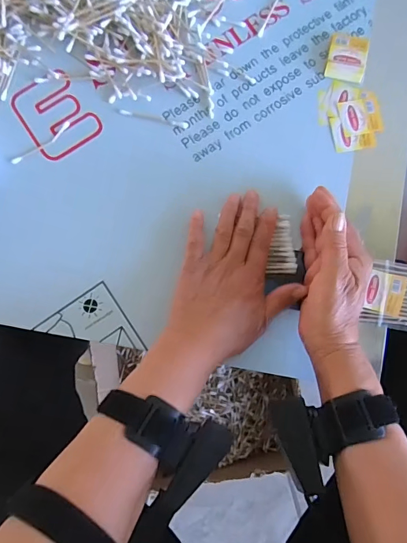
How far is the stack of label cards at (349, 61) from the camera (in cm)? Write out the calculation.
Opposite edges: (349, 34), (341, 81)
Real span: about 5.1 cm
Apparent span = sqrt((349 - 341)^2 + (81 - 34)^2) = 48 px
Focal length: about 400 px
Depth = focal length * real span / apparent span = 400 * 5.1 / 48 = 42.5 cm
